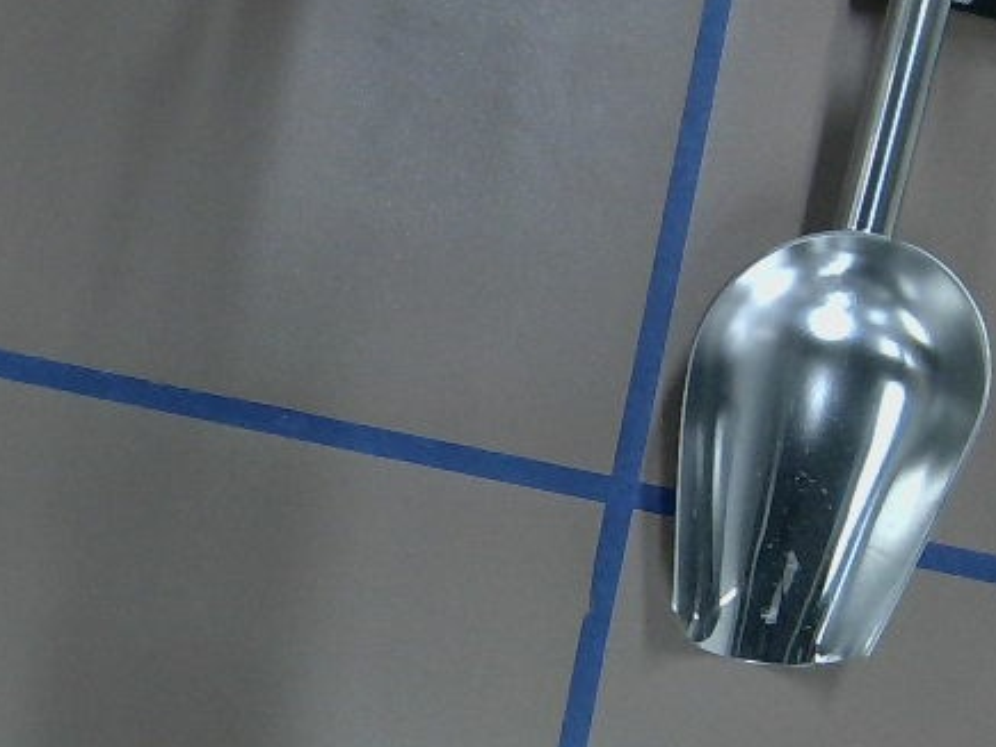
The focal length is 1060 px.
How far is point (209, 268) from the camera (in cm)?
37.9
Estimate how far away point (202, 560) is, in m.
0.373
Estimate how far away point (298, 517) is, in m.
0.374
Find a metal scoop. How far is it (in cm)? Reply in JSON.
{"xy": [839, 362], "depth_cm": 33.9}
